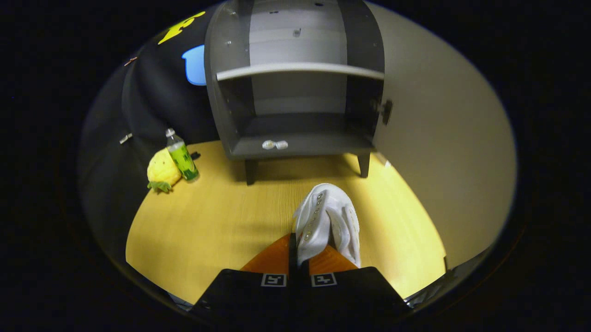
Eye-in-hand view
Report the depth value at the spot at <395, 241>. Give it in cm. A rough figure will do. 26 centimetres
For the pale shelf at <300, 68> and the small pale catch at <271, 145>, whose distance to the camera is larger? the small pale catch
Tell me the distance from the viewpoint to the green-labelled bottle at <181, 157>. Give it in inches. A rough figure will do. 15 inches
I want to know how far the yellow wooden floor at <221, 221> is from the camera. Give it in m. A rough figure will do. 0.32 metres
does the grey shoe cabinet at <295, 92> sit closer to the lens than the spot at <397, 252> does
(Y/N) N
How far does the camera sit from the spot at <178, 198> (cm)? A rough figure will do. 37 centimetres
